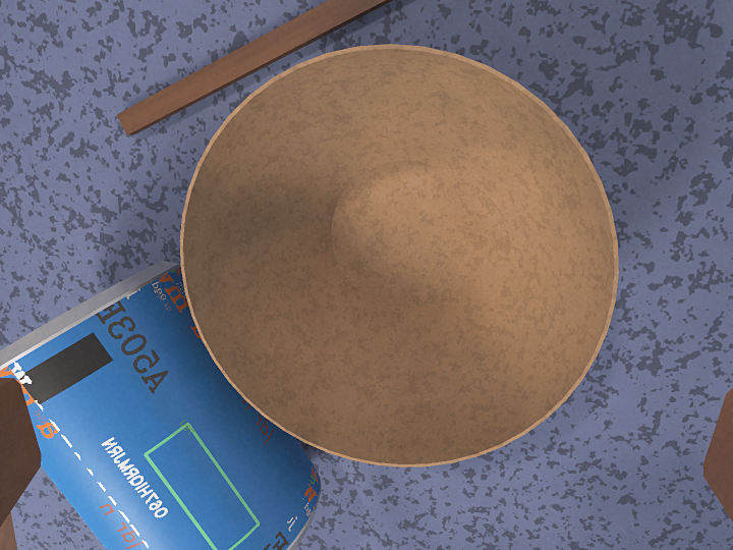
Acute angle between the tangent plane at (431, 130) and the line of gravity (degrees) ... 41
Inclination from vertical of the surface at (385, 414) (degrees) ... 26
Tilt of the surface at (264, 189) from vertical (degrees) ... 32
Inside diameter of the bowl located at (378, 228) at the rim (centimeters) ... 11.7
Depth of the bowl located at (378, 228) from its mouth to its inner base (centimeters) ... 5.2
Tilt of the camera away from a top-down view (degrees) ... 21
